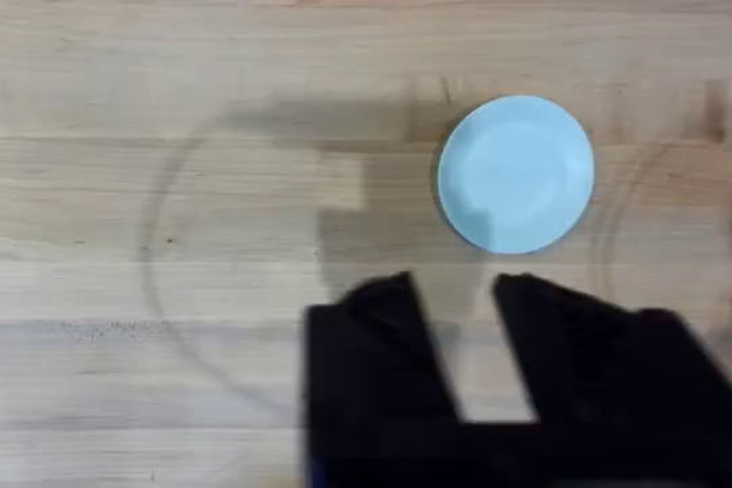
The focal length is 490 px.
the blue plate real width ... 11.6 centimetres
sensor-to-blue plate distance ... 36.4 centimetres
